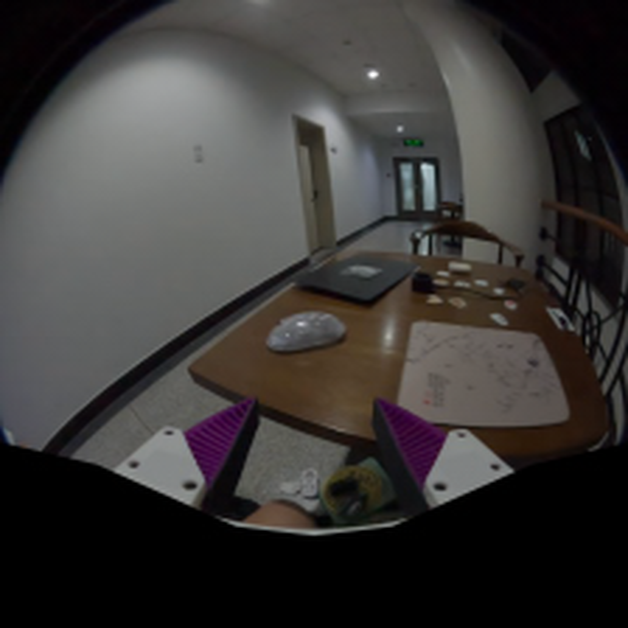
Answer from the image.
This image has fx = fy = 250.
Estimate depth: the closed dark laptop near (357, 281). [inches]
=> 21.4 inches
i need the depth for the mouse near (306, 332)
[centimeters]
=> 36.4 centimeters
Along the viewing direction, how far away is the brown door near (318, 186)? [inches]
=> 139.1 inches
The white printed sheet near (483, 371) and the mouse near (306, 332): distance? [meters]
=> 0.258 meters
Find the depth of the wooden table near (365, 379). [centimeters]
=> 28.2 centimeters
